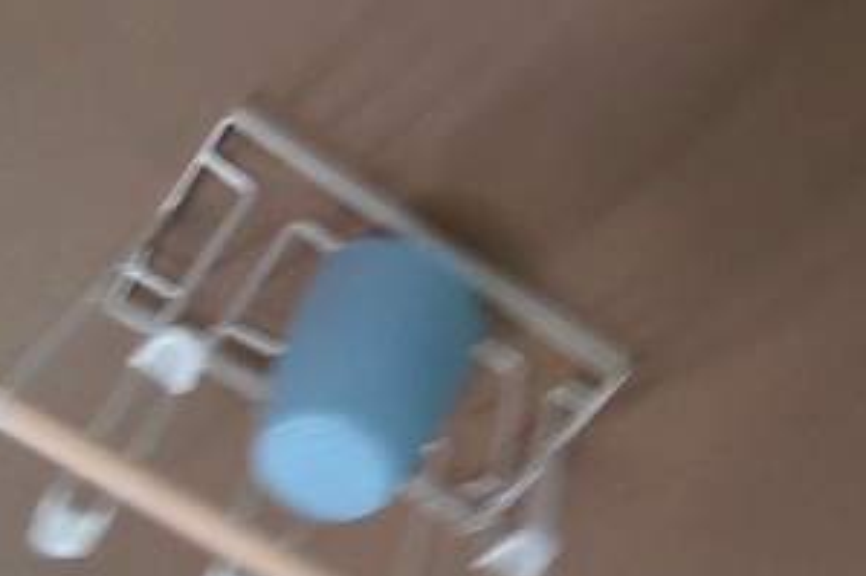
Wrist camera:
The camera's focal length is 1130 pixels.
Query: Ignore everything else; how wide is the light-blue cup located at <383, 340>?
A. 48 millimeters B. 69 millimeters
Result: B
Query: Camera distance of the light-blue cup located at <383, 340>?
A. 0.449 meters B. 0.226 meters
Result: A
